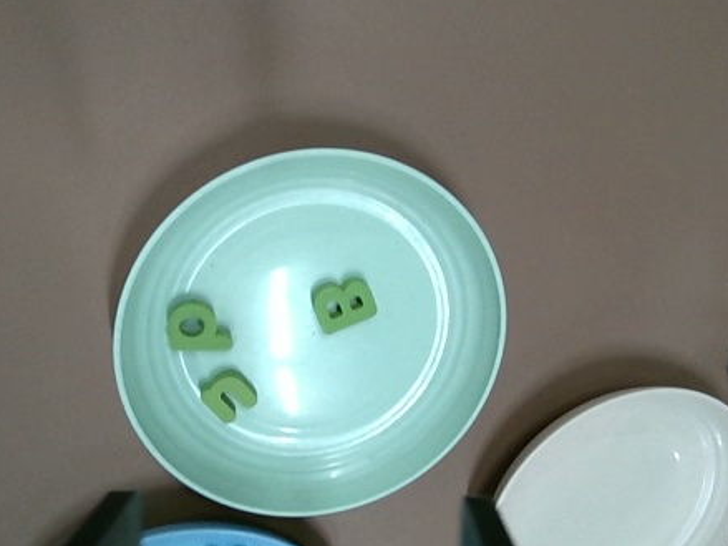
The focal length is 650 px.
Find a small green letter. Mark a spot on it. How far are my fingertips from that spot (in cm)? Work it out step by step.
Where the fingertips would meet: at (301, 535), depth ≈ 16.4 cm
Small green letter: at (342, 306), depth ≈ 32.6 cm
Forward = object depth - fingertip depth = 32.6 - 16.4 = 16.2 cm
Right of the fingertips ≈ 1.1 cm
Down from the fingertips ≈ -5.5 cm
Distance = √(forward² + right² + down²) = √(16.2² + 1.1² + (-5.5)²) = 17.1 cm
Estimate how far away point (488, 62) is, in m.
0.319
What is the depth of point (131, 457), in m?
0.344
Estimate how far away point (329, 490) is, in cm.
35.3
